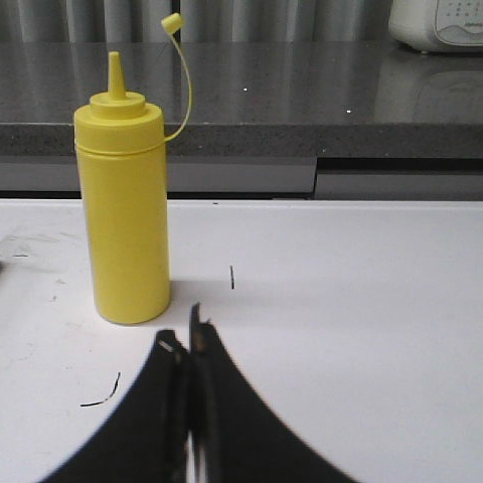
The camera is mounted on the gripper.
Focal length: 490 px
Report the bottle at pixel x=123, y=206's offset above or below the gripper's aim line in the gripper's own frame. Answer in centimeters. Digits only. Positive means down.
3.4
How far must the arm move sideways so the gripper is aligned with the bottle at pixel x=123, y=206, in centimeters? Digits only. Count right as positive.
-4.2
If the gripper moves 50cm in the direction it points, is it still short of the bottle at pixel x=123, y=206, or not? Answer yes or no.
no
